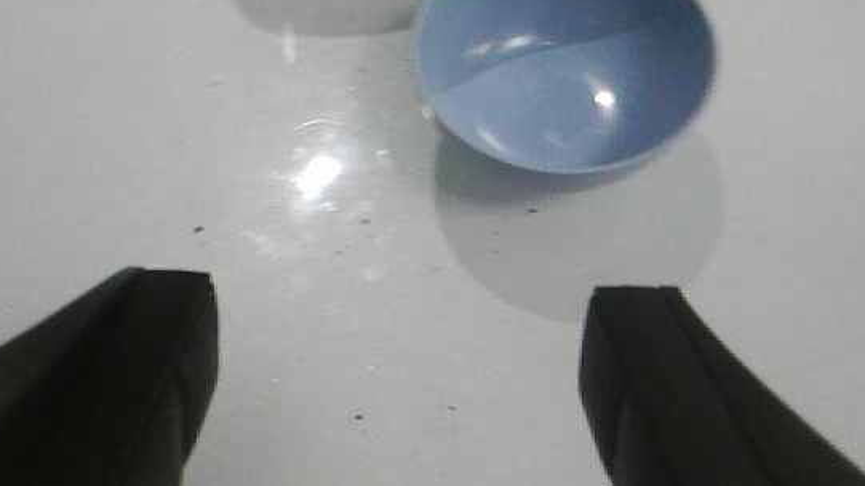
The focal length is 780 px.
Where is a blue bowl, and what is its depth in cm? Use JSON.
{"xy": [565, 51], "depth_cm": 40.8}
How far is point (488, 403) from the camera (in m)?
0.325
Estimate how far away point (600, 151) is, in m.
0.383
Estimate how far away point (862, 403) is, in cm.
31.9
